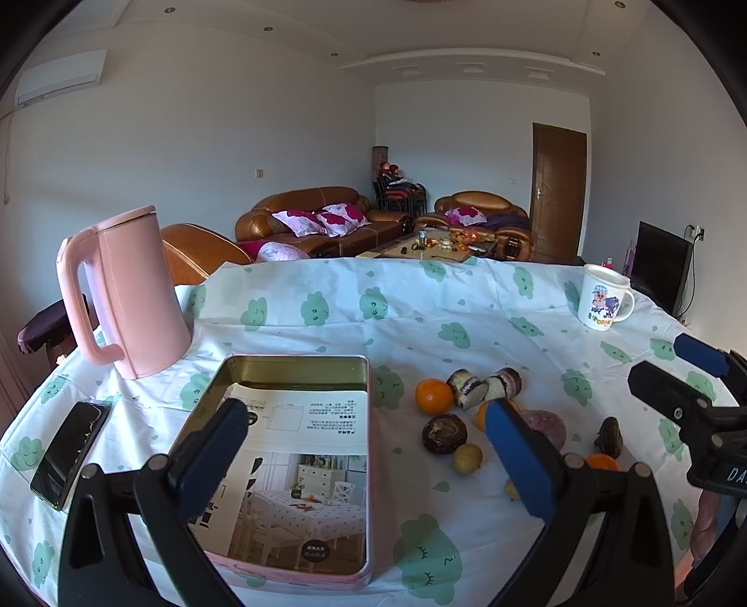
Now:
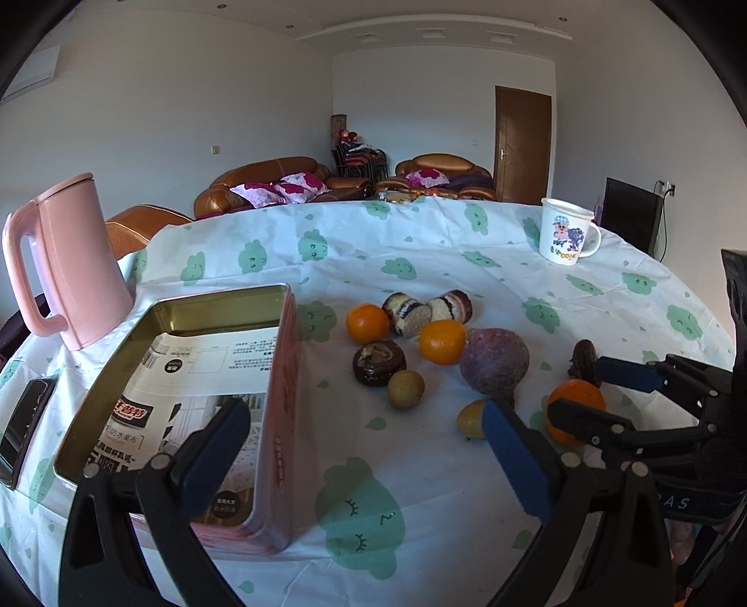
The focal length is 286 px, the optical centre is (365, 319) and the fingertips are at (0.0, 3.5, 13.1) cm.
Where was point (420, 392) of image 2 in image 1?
[479, 462]
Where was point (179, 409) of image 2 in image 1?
[261, 463]
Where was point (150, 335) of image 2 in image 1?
[222, 385]
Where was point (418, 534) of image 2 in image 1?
[472, 571]
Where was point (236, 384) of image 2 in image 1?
[316, 445]
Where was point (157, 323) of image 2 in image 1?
[230, 373]
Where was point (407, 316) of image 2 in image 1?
[469, 393]
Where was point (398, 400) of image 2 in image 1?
[462, 469]
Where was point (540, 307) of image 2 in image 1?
[576, 380]
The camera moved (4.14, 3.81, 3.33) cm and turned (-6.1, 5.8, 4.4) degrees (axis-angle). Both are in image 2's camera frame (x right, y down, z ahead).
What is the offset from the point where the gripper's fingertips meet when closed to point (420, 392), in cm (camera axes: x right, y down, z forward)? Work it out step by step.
Match in image 1: (479, 462)
Lens distortion: too large to triangulate
Estimated depth ≈ 17.7 cm
Right of the camera ≈ 3.6 cm
Down from the camera ≈ 4.7 cm
From the fingertips = (right, down, depth) - fingertips = (3.6, 4.7, 17.7) - (0.0, 3.5, 13.1) = (3.6, 1.2, 4.6) cm
Is that point where the fingertips would close? no
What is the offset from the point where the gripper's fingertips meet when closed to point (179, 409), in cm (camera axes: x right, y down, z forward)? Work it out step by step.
Match in image 1: (261, 463)
Lens distortion: too large to triangulate
Estimated depth ≈ 17.6 cm
Right of the camera ≈ -14.1 cm
Down from the camera ≈ 6.8 cm
From the fingertips = (right, down, depth) - fingertips = (-14.1, 6.8, 17.6) - (0.0, 3.5, 13.1) = (-14.1, 3.3, 4.5) cm
Is that point where the fingertips would close? no
